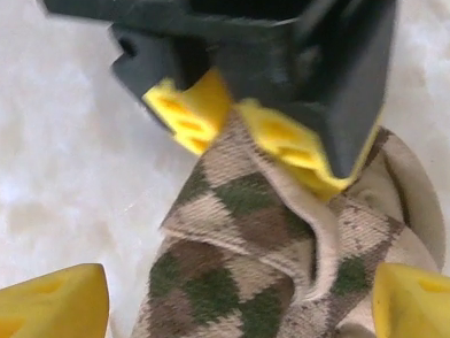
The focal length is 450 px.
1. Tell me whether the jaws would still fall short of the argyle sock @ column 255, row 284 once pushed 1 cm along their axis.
Yes
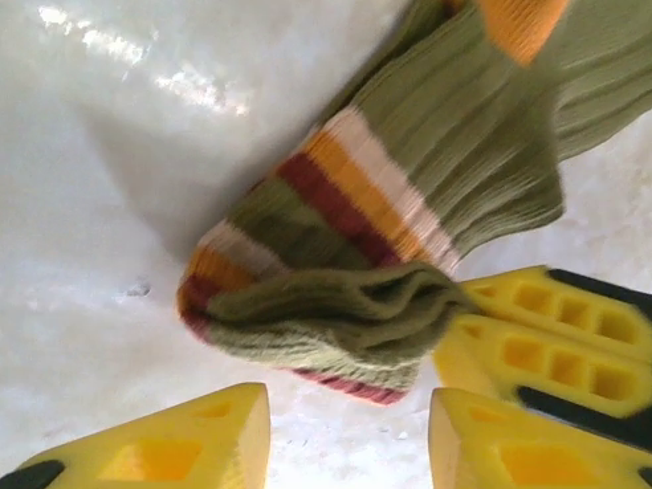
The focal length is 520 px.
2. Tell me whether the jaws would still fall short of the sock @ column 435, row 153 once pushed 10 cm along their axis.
No
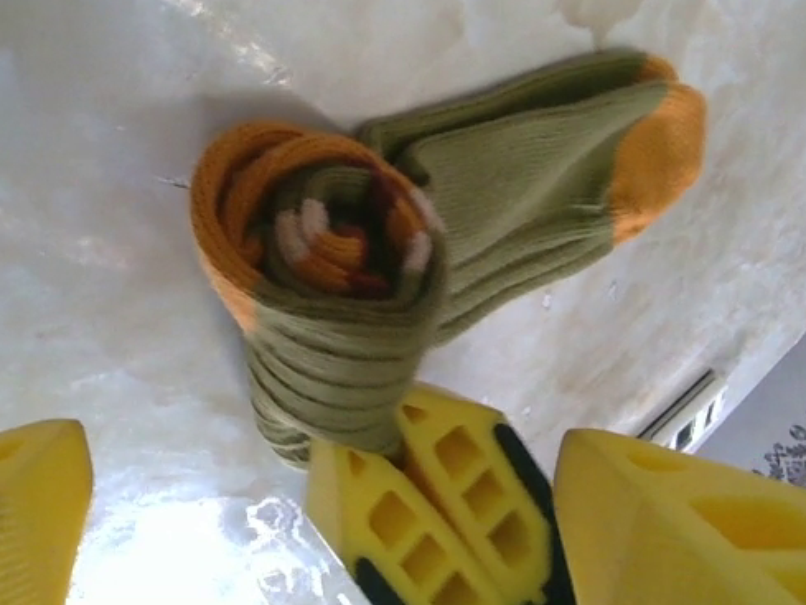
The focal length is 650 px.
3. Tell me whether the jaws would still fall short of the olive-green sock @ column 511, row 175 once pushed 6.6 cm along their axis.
Yes
